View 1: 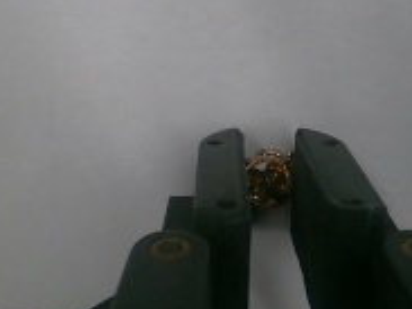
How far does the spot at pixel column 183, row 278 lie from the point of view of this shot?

about 6.2cm

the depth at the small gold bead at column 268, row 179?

about 9.4cm

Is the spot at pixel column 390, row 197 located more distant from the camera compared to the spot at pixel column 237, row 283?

yes

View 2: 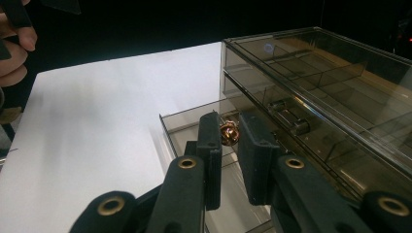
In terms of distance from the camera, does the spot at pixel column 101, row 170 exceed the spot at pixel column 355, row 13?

no

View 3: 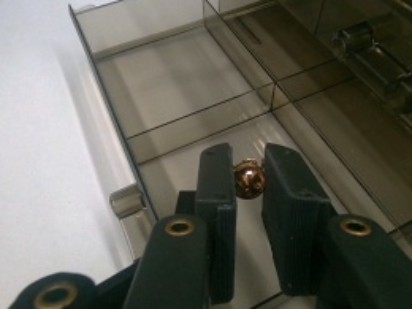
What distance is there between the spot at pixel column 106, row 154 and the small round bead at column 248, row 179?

about 8.2cm

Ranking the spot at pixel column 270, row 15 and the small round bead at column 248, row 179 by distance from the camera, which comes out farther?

the spot at pixel column 270, row 15

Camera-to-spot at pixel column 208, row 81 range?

about 17.3cm

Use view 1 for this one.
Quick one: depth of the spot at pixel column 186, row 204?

about 8.8cm

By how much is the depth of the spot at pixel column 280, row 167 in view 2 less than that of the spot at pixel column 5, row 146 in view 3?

8.7cm

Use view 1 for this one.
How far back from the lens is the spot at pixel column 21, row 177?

about 11.1cm

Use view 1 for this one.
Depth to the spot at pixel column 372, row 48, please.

about 11.0cm

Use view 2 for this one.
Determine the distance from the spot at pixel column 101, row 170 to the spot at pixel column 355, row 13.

about 168.3cm

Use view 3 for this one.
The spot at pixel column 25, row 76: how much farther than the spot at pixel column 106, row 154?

about 3.1cm

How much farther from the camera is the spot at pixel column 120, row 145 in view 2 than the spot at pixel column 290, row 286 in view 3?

17.7cm

